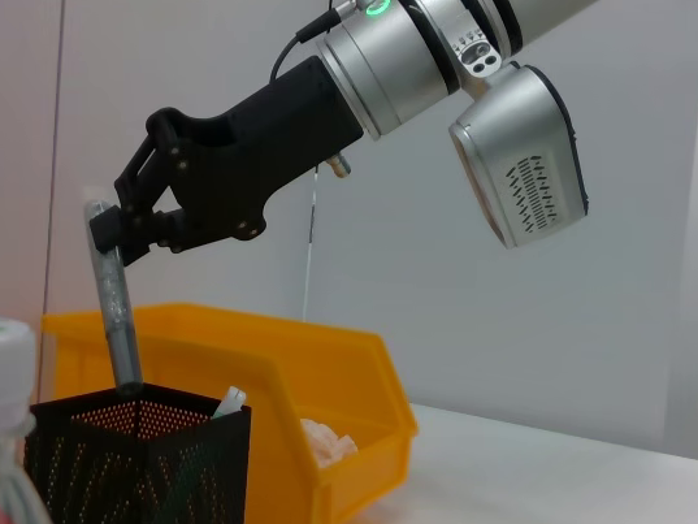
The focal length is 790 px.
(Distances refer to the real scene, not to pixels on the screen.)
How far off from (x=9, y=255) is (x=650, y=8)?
637mm

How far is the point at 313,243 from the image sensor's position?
3.091 ft

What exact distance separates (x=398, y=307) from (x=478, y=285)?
0.316ft

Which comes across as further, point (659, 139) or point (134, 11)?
point (659, 139)

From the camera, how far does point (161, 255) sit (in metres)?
0.697

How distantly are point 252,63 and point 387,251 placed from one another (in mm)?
261

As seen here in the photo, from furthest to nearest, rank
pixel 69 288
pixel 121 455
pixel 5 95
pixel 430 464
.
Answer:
pixel 430 464 > pixel 69 288 > pixel 5 95 > pixel 121 455

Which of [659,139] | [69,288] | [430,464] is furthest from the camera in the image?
[659,139]

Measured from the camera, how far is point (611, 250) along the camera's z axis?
816 millimetres

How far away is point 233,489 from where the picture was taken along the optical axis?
360mm

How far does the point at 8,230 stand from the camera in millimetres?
547

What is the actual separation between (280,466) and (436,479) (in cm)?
23.3

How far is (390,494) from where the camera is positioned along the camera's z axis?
58.9 centimetres

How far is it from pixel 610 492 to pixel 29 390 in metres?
0.588

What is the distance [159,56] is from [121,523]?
1.489ft

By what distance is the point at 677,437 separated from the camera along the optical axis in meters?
2.291

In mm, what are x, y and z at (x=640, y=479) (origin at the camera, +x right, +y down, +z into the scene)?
(247, 185, 688)

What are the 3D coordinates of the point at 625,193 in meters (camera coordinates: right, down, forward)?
(0.277, -0.069, 0.809)

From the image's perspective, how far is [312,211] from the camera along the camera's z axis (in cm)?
94.1

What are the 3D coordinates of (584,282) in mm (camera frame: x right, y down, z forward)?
(241, 21, 826)

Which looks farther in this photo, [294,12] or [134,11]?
[294,12]

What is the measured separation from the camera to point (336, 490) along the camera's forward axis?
1.456 feet

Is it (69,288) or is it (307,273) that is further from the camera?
(307,273)
